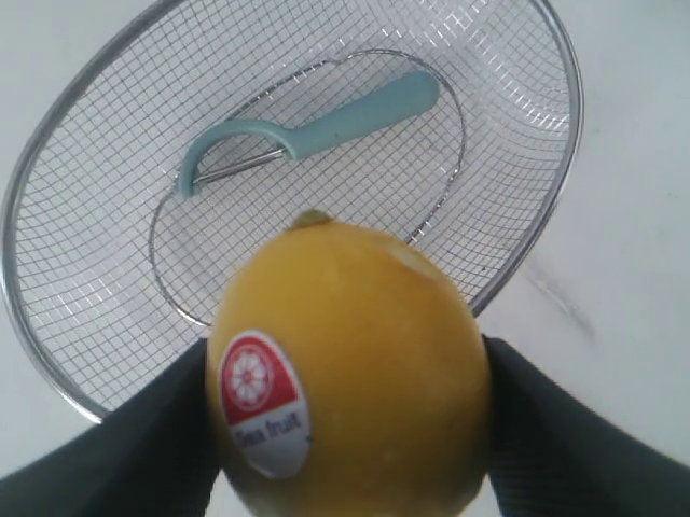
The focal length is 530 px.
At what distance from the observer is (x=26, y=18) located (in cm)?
30.0

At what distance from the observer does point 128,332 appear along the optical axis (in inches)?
11.53

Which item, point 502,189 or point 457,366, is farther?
point 502,189

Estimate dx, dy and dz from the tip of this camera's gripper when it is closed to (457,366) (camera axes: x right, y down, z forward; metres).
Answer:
(0.017, -0.010, -0.031)

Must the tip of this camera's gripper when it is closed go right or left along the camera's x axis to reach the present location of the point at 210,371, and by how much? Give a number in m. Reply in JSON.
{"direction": "left", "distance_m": 0.025}

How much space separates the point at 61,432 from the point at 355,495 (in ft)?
0.866

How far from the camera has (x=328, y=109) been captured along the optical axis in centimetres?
31.8

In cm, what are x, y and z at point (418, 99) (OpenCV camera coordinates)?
(4.4, -7.8, 30.7)

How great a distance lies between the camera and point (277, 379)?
8.2 cm

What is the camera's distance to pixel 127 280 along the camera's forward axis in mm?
290

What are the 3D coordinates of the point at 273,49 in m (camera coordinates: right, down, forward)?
(-0.041, -0.109, 0.312)

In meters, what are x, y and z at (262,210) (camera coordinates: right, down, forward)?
(-0.047, -0.014, 0.305)

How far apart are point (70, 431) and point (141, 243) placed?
0.348 ft

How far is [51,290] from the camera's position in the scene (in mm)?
261

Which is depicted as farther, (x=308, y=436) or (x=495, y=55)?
(x=495, y=55)

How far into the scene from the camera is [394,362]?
8.2cm

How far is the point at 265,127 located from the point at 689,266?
0.906ft

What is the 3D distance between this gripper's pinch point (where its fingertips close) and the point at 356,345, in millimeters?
40

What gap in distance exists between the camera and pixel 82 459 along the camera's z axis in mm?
72

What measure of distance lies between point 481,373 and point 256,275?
0.044 metres

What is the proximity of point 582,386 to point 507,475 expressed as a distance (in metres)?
0.252

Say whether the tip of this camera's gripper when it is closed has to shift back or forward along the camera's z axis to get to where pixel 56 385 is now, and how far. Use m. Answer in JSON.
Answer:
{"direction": "forward", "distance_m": 0.103}

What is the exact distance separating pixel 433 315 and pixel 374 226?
225 millimetres

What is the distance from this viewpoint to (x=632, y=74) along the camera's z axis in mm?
361

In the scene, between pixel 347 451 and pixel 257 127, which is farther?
pixel 257 127
